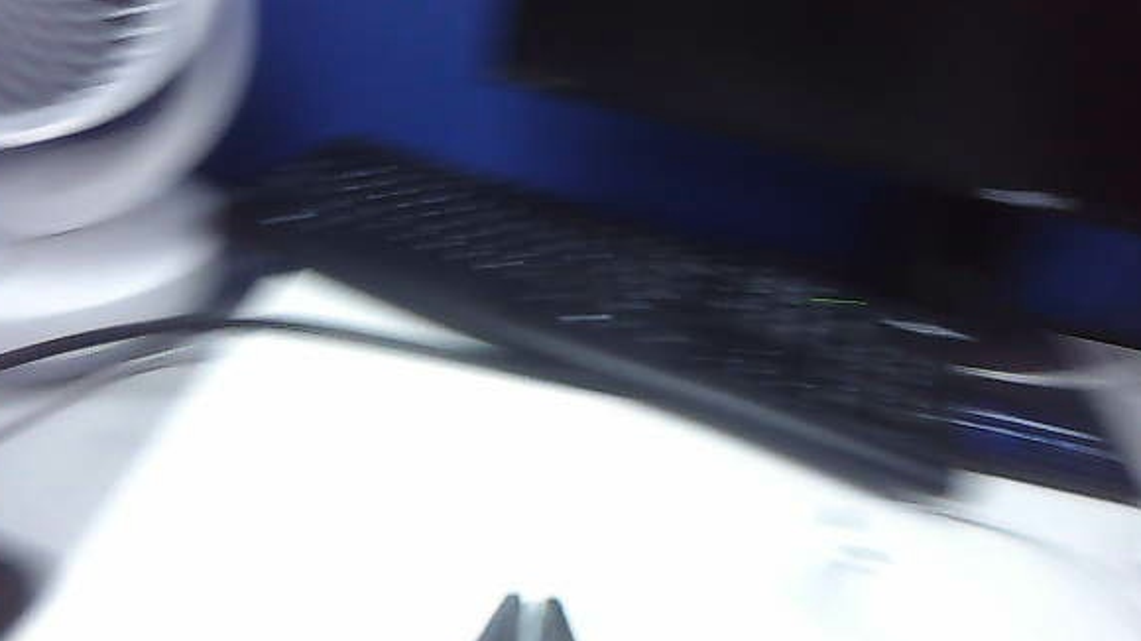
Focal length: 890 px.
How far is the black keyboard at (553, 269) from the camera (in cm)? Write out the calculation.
Physical size ≈ 41.2 cm
Edges: (285, 166), (939, 417)
Size in the image = √((939 − 285)² + (417 − 166)²) = 701 px
Distance = focal length × physical size ÷ size in the image = 890 × 41.2 ÷ 701 = 52.3 cm
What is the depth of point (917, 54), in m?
0.463
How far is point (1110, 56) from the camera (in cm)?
45.5
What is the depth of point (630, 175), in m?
0.653
